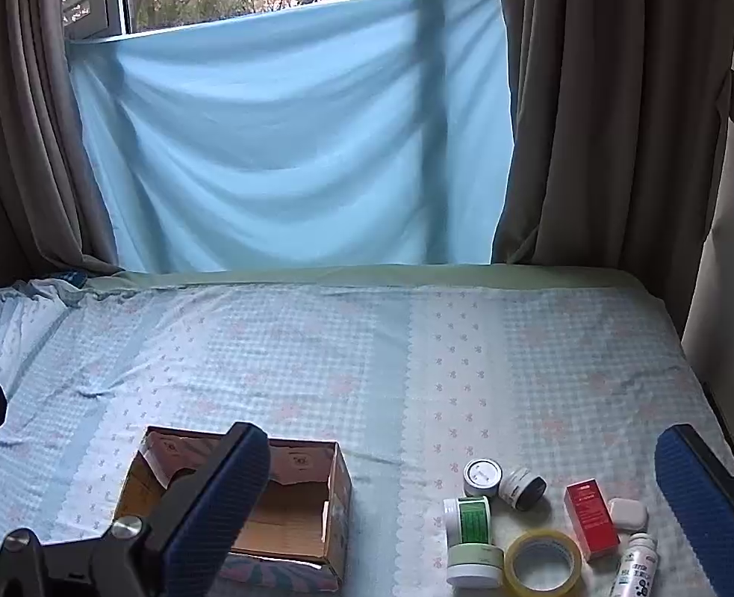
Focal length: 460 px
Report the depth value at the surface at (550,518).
about 19 in
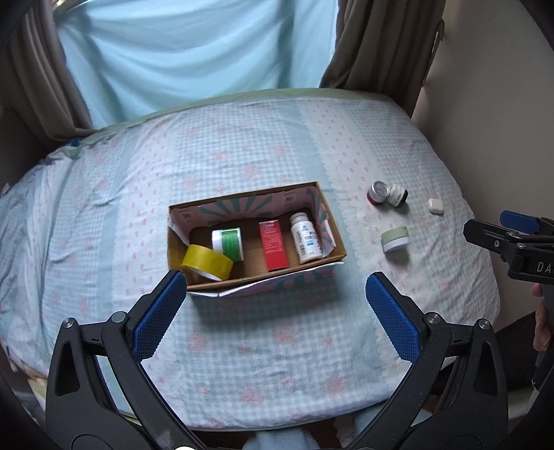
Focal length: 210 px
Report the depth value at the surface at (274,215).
about 19 in
